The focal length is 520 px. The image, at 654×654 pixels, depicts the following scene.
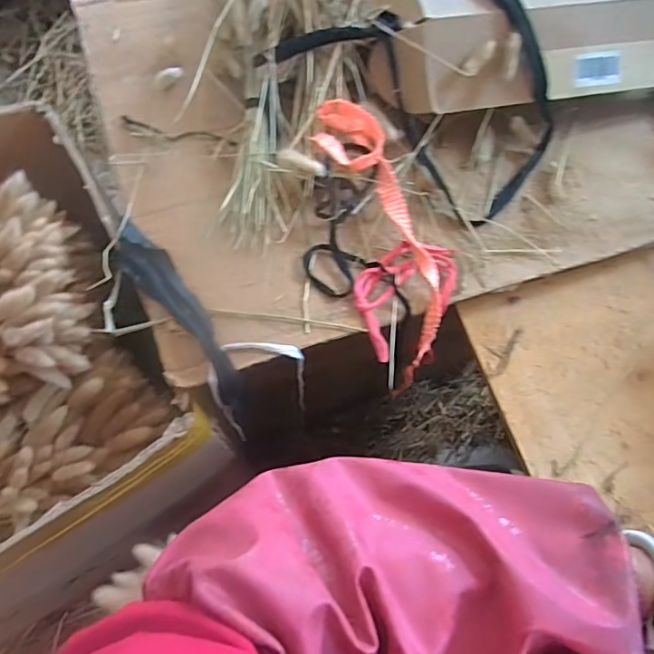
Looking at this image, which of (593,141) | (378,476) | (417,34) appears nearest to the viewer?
(378,476)

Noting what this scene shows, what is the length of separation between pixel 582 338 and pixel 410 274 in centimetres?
17.4

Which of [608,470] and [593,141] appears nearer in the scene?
[608,470]

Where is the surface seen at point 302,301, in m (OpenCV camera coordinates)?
(-0.021, -0.022, 0.447)

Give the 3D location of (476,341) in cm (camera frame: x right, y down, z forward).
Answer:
(13.8, 1.4, 47.7)

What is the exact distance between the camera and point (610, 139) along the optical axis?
0.532 meters

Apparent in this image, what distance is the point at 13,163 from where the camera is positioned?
561 millimetres

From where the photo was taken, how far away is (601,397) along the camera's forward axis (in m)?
0.454

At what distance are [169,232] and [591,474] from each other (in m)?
0.422

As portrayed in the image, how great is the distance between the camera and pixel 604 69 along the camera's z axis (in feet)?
1.639

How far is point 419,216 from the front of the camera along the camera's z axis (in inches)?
18.99

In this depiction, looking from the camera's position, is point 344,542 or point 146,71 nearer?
point 344,542

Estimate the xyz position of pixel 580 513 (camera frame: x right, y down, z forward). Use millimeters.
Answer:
(120, 88, 245)

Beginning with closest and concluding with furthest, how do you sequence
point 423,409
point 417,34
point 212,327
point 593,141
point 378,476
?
point 378,476 → point 212,327 → point 417,34 → point 593,141 → point 423,409

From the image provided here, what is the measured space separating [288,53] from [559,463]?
440mm

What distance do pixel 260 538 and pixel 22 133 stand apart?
0.518 m

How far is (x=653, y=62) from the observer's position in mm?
512

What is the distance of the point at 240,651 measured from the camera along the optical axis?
0.202 metres

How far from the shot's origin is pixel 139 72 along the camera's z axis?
0.535 meters

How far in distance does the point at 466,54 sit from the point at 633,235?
0.751 feet

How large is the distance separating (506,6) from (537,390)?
0.353 meters

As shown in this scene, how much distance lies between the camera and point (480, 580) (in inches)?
9.41
